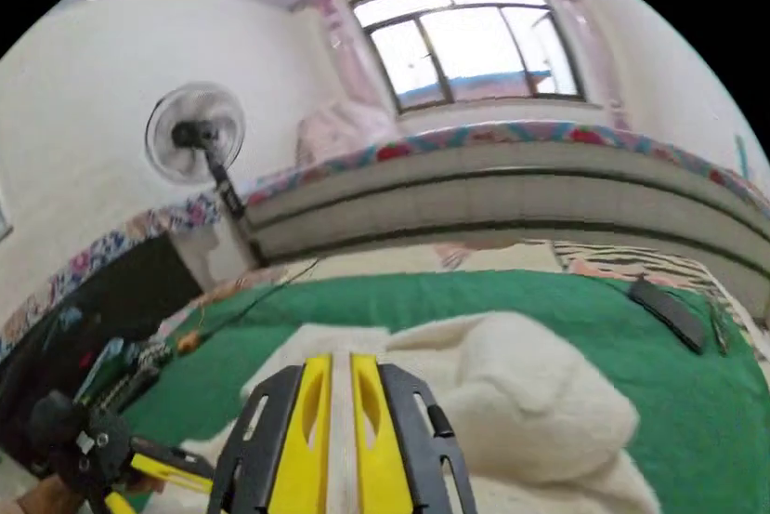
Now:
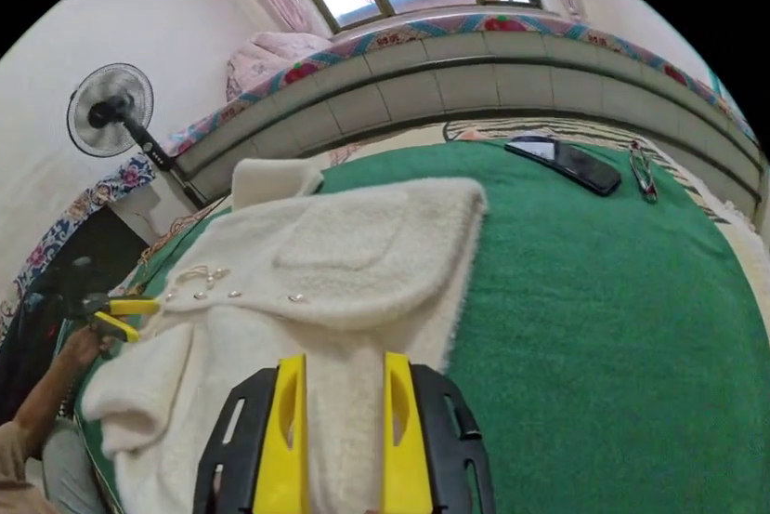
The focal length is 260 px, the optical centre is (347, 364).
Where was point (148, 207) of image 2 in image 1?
[206, 249]
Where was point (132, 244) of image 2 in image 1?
[185, 285]
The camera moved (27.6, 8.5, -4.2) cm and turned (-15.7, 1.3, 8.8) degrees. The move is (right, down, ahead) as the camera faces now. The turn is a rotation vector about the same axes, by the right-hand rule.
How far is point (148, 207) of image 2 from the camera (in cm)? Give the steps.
In image 1: (206, 249)
Lens distortion: too large to triangulate
Depth ≈ 140.5 cm
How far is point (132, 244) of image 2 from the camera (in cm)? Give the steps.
In image 1: (185, 285)
Lens distortion: too large to triangulate
Depth ≈ 134.0 cm
